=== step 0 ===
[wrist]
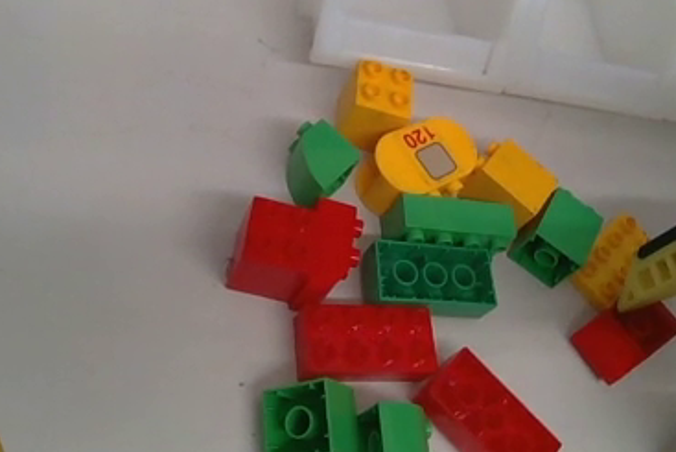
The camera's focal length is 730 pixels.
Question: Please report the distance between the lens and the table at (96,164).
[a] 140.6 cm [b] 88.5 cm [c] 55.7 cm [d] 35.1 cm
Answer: d

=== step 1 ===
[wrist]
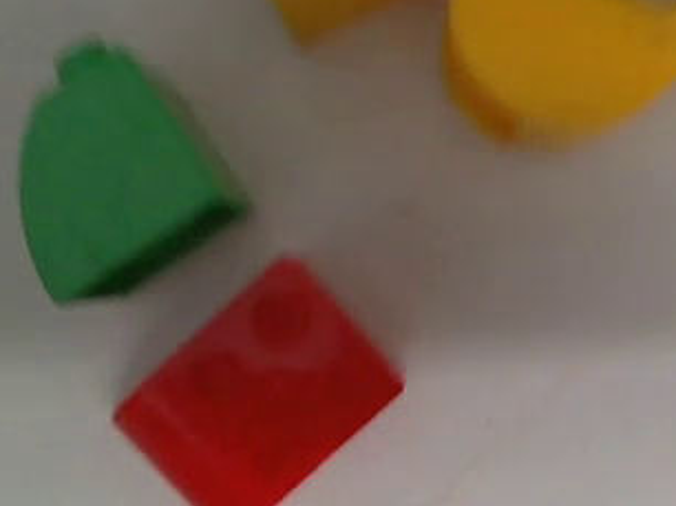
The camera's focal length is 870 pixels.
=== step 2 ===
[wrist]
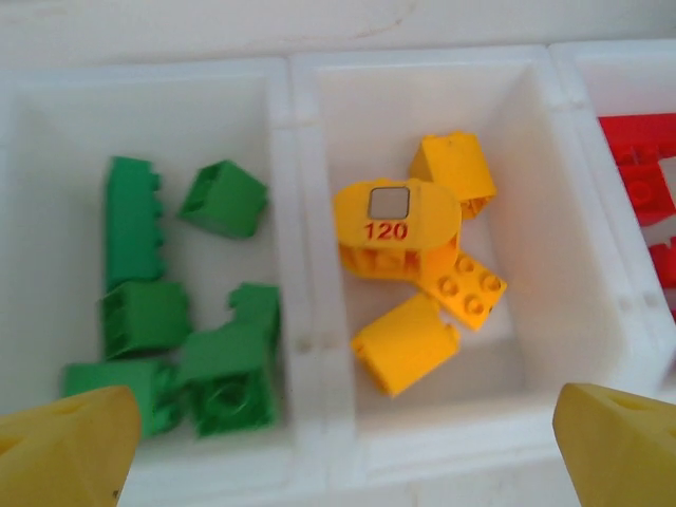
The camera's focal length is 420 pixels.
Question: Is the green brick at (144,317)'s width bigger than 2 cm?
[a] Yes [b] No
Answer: a

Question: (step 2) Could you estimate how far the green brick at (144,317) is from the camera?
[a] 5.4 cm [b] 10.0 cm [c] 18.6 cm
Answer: c

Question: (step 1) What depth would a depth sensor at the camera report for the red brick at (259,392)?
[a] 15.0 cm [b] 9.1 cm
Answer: a

